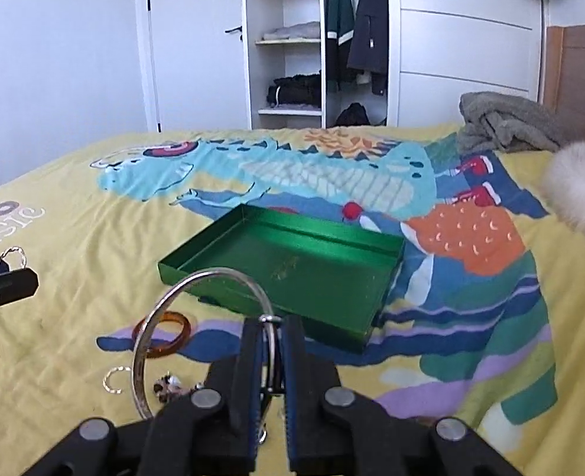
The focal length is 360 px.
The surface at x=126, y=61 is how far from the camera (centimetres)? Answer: 225.5 centimetres
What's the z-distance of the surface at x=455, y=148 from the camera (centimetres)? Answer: 94.3 centimetres
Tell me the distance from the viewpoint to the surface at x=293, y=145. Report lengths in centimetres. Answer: 110.7 centimetres
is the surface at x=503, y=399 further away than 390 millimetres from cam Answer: No
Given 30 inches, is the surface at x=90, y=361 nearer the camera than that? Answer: Yes
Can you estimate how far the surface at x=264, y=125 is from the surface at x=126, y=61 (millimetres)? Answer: 1304 millimetres
